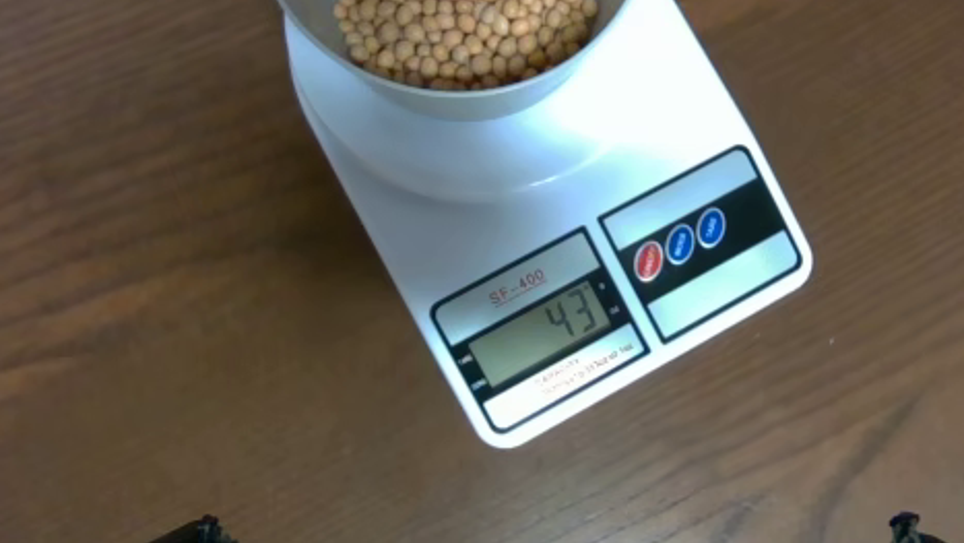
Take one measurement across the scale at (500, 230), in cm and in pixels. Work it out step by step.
Physical size ~ 15.0 cm
Edge pixels: (376, 245), (711, 66)
Apparent size = sqrt((711 - 376)**2 + (245 - 66)**2) = 380 px
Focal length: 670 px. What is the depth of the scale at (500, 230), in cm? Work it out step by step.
Distance = focal length * physical size / apparent size = 670 * 15.0 / 380 = 26.4 cm
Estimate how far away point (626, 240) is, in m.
0.26
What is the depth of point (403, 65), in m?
0.23
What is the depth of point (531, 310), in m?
0.26
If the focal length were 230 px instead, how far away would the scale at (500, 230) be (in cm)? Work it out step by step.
Distance = focal length * physical size / apparent size = 230 * 15.0 / 380 = 9.1 cm
